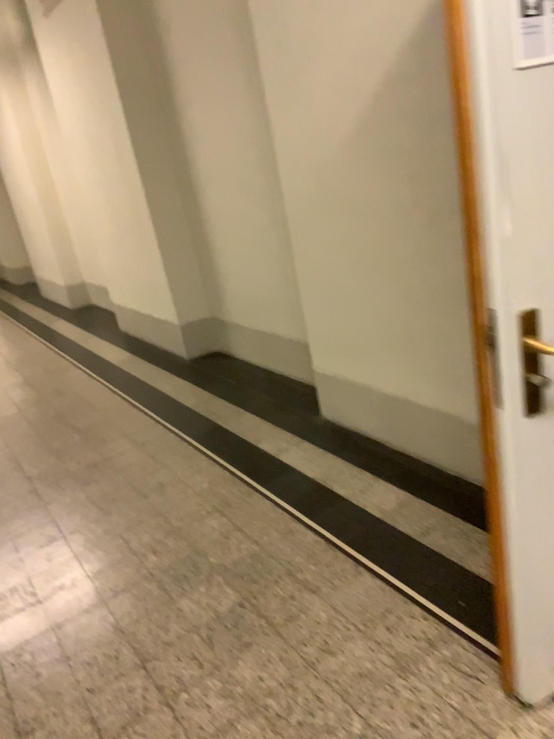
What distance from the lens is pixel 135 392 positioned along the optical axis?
4.43 m

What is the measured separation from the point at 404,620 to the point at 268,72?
233cm

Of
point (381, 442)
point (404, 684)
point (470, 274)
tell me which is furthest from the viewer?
point (381, 442)

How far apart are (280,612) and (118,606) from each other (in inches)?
24.8

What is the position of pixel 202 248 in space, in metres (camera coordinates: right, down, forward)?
(-0.56, -0.86, 4.72)

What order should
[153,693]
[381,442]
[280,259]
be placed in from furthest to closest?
[280,259] > [381,442] > [153,693]

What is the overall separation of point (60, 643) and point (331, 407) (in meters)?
1.75

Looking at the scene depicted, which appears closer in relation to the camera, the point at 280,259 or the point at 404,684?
the point at 404,684

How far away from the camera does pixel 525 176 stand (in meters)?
1.19

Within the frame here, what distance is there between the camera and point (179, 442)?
3541 millimetres

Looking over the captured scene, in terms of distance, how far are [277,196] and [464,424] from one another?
174cm

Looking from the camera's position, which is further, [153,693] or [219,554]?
[219,554]

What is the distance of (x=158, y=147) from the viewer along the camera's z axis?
451 cm

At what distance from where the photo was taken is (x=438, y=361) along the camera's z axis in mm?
2539

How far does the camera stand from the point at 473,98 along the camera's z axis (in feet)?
3.68

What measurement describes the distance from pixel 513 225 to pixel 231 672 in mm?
1529

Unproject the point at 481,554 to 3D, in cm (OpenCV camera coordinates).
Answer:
(73, 68, 218)

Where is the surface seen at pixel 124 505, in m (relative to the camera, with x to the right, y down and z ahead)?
(-0.73, 0.69, 2.97)

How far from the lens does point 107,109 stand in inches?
177

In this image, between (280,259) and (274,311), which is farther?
(274,311)

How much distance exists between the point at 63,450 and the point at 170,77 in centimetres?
258

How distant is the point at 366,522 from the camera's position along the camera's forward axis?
8.15 ft

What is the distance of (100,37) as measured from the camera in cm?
418
